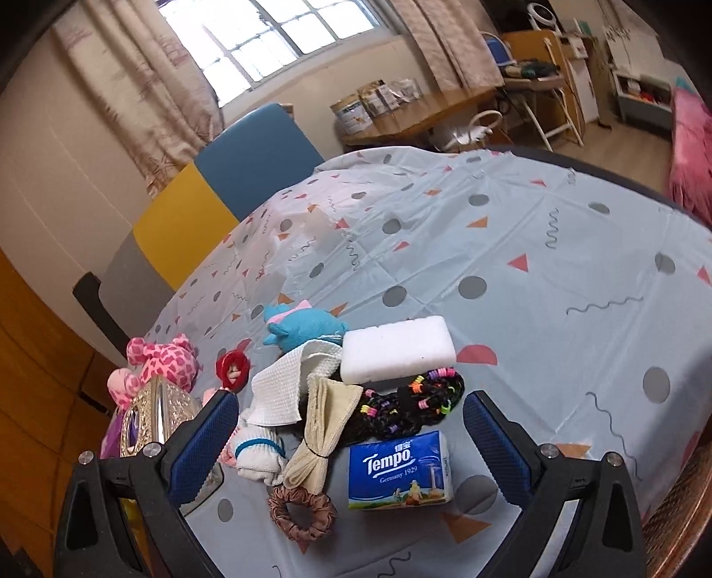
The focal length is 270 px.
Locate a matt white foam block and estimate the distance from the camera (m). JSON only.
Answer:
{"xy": [396, 351], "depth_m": 0.231}

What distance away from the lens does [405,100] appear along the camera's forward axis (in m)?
1.020

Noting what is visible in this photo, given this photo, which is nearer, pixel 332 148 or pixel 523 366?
pixel 523 366

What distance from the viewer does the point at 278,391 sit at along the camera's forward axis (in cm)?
25.6

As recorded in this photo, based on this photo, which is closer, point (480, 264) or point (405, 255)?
point (480, 264)

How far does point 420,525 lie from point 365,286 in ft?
0.940

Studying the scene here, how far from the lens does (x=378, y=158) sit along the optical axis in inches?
25.47

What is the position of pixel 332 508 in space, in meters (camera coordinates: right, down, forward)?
(-0.015, 0.168, 0.188)

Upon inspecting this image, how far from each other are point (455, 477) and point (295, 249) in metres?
0.449

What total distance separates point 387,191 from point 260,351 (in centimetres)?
37.1

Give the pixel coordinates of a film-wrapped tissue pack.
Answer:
[400, 471]

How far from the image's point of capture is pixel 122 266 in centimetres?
83.8

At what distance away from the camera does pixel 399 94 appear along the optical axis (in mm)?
1006

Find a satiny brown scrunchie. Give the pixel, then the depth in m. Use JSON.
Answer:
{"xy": [302, 511], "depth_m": 0.201}

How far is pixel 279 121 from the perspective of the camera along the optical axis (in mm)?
796

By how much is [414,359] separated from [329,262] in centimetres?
26.1

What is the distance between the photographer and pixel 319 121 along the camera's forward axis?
104.7 cm

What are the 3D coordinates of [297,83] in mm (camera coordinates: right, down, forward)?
(-242, -1051, 922)

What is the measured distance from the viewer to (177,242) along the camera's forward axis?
0.858 meters

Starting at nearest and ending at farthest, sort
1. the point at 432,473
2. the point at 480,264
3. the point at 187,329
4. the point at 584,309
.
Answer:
the point at 432,473
the point at 584,309
the point at 480,264
the point at 187,329

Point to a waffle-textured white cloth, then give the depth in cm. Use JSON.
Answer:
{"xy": [276, 391], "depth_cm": 25.8}
